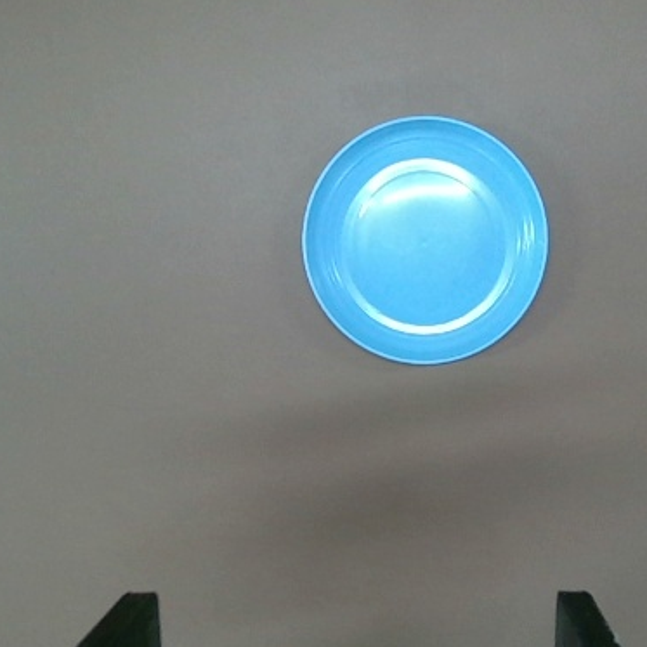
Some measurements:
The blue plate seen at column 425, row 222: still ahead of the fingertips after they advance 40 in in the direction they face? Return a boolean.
false

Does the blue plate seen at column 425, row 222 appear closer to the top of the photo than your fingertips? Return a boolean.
True.

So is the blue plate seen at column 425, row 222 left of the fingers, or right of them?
It's right for the blue plate seen at column 425, row 222.

